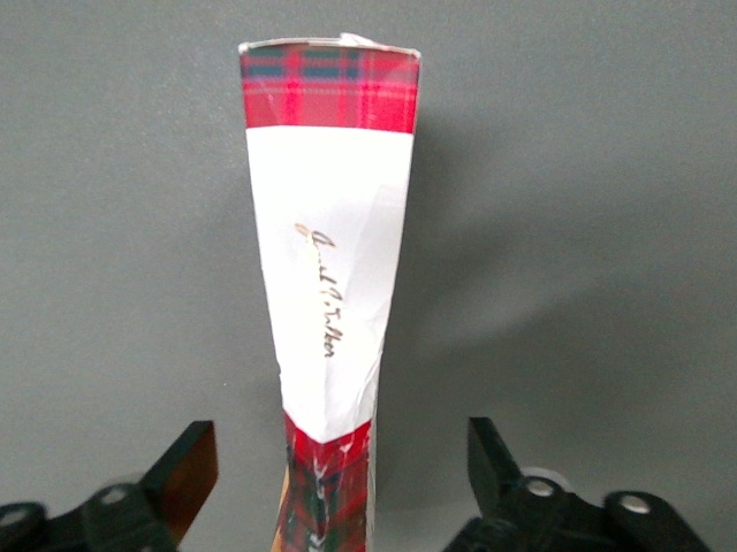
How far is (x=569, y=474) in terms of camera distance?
232 mm

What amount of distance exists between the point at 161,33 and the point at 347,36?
7.9cm

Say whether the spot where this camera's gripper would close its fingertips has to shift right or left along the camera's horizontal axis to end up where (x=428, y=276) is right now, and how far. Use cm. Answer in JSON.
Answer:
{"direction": "right", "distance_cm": 3.9}

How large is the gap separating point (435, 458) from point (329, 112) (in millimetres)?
195

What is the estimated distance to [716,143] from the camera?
0.190m

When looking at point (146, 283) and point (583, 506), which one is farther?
point (146, 283)

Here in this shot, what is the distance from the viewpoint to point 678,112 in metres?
0.188

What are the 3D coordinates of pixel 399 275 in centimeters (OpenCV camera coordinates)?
(1.3, -0.3, 21.0)

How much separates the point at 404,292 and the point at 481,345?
0.046m

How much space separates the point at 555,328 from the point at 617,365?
0.121 ft

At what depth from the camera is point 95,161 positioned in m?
0.204

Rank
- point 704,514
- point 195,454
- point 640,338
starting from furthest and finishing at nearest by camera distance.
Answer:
point 704,514 > point 640,338 > point 195,454

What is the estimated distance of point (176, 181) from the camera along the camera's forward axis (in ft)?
0.669

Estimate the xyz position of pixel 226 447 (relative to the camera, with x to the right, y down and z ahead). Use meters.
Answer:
(-0.078, 0.089, 0.237)

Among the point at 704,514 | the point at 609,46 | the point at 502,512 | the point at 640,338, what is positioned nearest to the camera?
the point at 502,512

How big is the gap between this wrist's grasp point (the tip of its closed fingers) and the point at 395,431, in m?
0.075

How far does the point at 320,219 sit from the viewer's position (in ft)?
0.313

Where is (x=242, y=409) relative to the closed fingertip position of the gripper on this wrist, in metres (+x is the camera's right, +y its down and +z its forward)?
(-0.055, 0.014, 0.068)

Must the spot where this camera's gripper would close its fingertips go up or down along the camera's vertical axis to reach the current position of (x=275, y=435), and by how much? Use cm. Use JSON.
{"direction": "down", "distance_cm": 2.8}

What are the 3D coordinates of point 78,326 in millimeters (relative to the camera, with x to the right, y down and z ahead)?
(-148, 22, 224)

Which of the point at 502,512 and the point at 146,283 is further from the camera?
the point at 146,283

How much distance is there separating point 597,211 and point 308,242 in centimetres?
15.5

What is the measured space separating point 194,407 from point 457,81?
0.667 feet

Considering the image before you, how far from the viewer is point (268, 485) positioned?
9.51 inches

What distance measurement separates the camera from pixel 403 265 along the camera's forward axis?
0.209 m

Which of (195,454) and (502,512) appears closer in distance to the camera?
(502,512)

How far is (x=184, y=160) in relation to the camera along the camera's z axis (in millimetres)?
202
